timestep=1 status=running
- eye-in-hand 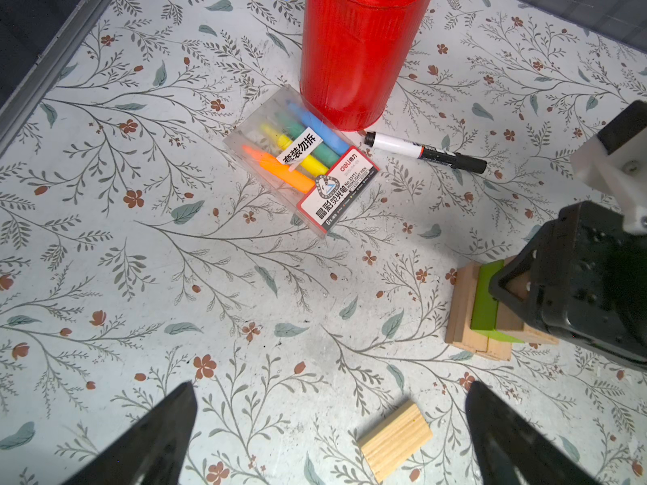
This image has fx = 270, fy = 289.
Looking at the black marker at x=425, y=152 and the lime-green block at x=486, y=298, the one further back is the black marker.
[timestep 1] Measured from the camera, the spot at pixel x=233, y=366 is 24.4 centimeters away.
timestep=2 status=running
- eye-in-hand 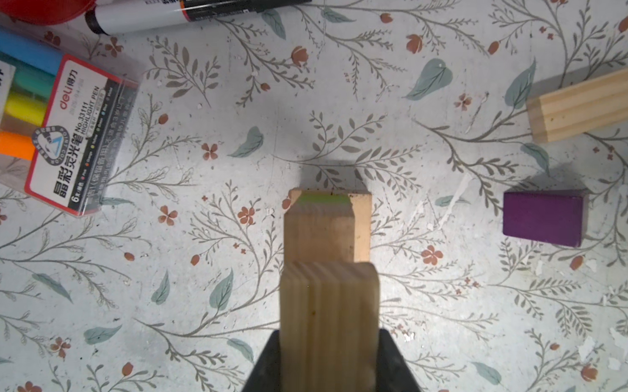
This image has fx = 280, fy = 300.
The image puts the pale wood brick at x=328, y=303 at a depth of 8.3 centimeters.
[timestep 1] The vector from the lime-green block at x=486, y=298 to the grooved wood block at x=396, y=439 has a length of 13.9 centimeters.
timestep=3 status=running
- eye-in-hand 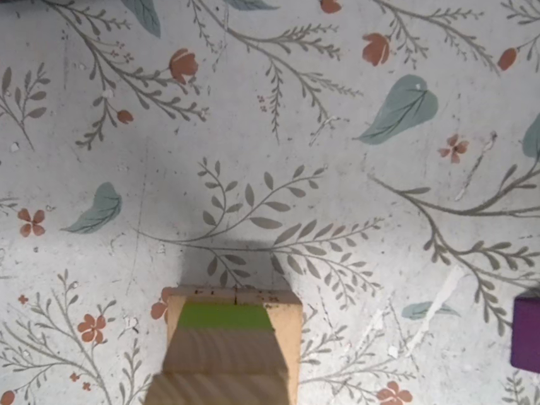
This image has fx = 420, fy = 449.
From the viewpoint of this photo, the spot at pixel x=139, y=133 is 17.6 centimeters away.
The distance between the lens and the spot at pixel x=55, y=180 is 17.3 centimeters.
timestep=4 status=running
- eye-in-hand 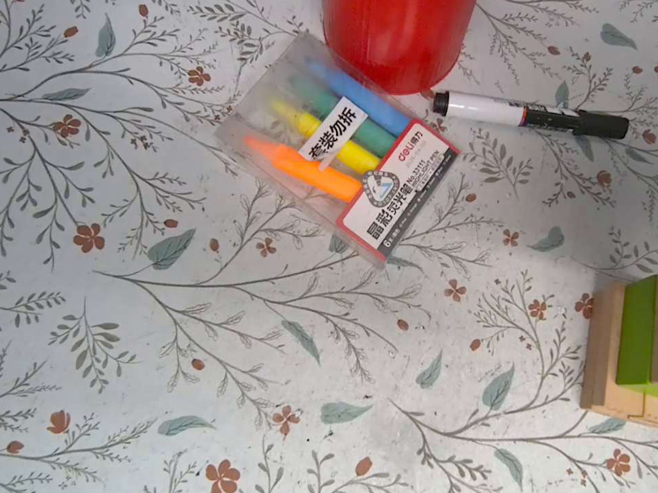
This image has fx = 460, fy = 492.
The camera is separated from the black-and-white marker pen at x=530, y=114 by 32.2 centimeters.
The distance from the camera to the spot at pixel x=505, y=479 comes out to 26.8 centimeters.
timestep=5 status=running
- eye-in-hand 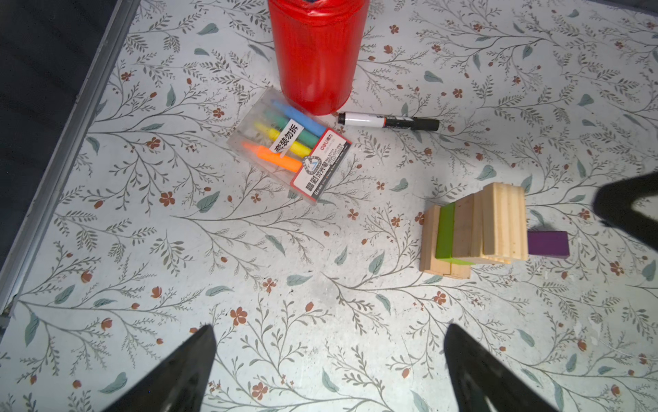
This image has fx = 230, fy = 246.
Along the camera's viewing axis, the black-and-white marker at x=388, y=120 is 32.5 centimeters out.
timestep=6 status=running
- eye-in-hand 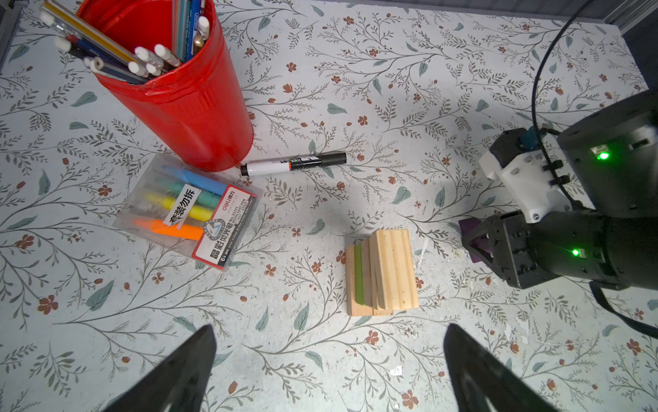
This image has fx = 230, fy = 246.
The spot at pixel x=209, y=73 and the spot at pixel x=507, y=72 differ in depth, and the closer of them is the spot at pixel x=209, y=73.
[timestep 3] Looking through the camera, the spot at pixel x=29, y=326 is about 17.2 centimeters away.
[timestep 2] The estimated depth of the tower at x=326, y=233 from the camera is 11.7 centimeters.
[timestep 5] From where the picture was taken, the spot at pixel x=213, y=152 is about 31.2 centimeters away.
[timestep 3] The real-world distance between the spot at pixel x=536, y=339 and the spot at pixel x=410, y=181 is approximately 8.1 centimeters.
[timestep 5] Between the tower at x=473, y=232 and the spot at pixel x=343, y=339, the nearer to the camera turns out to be the tower at x=473, y=232.
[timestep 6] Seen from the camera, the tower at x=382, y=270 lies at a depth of 19.0 centimeters.
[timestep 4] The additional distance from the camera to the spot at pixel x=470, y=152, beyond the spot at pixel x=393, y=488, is 6.2 centimeters.
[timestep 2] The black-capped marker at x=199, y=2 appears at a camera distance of 17.9 centimeters.
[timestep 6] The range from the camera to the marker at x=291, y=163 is 31.6 centimeters.
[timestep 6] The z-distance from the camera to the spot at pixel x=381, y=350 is 28.1 centimeters.
